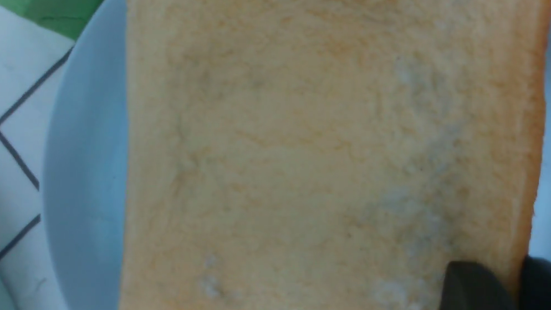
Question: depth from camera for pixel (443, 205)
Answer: 111 millimeters

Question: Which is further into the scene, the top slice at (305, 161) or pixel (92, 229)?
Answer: pixel (92, 229)

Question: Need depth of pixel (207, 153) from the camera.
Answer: 118 millimeters

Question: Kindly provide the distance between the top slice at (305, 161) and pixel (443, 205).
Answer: 33 millimeters

